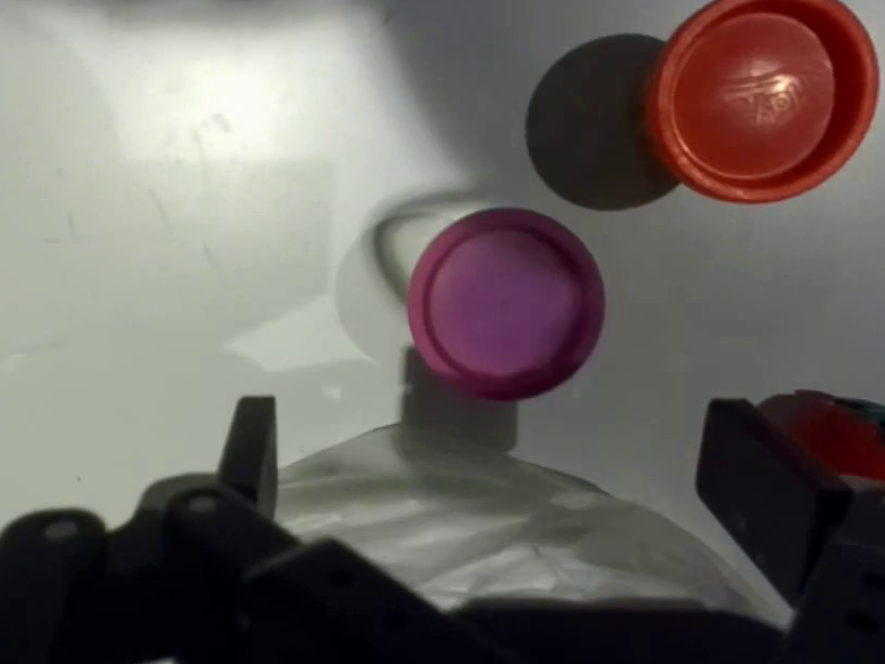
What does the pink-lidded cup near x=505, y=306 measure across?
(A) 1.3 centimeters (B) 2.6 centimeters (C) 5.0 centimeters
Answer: (C) 5.0 centimeters
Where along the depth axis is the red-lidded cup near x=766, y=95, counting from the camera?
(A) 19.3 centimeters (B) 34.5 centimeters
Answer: (A) 19.3 centimeters
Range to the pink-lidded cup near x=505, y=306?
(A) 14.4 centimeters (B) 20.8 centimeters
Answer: (B) 20.8 centimeters
